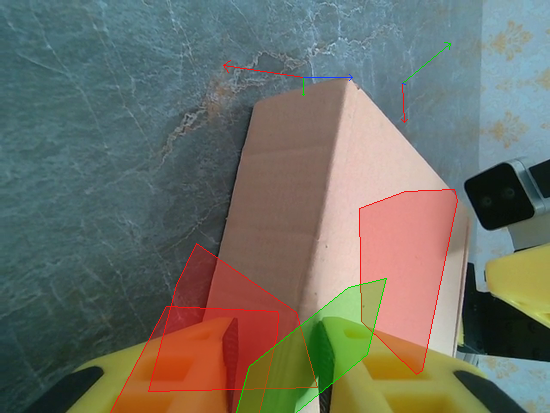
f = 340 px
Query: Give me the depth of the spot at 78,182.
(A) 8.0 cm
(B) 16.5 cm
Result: A
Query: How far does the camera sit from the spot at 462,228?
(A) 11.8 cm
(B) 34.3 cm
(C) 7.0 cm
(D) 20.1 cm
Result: D
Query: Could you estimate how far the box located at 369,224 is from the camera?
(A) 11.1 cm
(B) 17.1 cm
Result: A
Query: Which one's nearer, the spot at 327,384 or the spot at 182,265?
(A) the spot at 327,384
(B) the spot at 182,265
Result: A
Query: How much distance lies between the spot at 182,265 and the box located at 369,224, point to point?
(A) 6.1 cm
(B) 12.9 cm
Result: A
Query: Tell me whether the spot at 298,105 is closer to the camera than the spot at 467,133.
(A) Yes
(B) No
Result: A
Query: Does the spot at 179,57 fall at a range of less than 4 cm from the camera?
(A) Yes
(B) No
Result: B
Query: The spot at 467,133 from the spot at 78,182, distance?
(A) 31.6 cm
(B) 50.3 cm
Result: B
